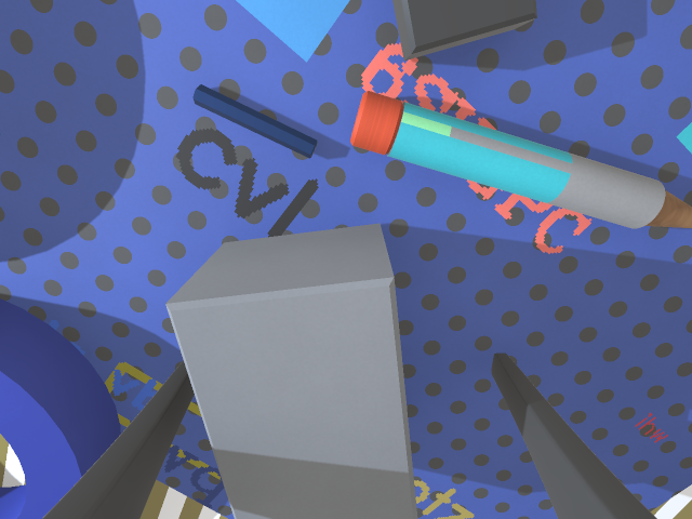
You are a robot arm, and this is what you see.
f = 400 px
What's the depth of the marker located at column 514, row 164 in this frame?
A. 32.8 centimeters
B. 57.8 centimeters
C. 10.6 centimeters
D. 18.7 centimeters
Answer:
C. 10.6 centimeters
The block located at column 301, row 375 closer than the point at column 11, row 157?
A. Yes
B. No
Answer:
A. Yes
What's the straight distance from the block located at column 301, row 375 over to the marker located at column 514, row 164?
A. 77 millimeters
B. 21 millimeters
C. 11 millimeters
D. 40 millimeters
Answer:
A. 77 millimeters
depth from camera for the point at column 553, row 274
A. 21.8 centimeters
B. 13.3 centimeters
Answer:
B. 13.3 centimeters
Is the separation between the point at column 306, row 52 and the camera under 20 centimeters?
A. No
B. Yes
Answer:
B. Yes
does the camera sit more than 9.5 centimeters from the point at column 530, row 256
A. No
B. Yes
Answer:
B. Yes
